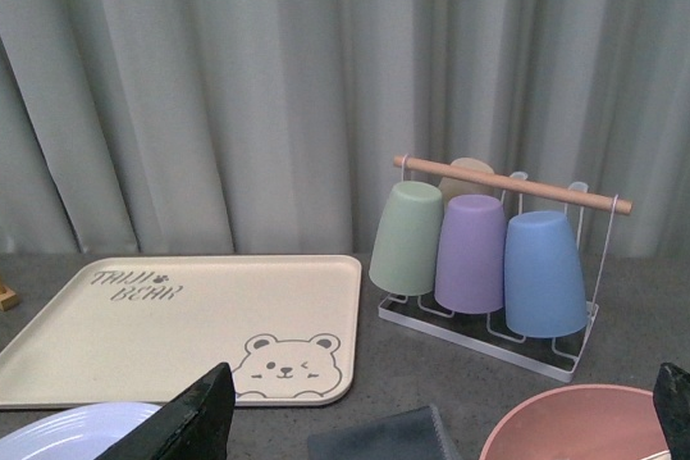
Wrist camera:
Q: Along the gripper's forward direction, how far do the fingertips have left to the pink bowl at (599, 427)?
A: I'd say 19.6 centimeters.
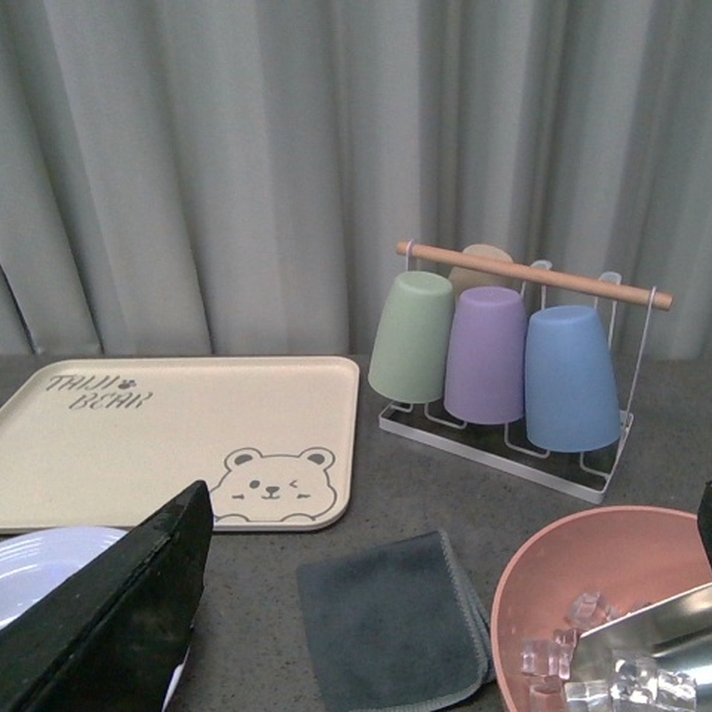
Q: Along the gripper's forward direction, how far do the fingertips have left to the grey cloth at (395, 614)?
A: I'd say 19.7 centimeters.
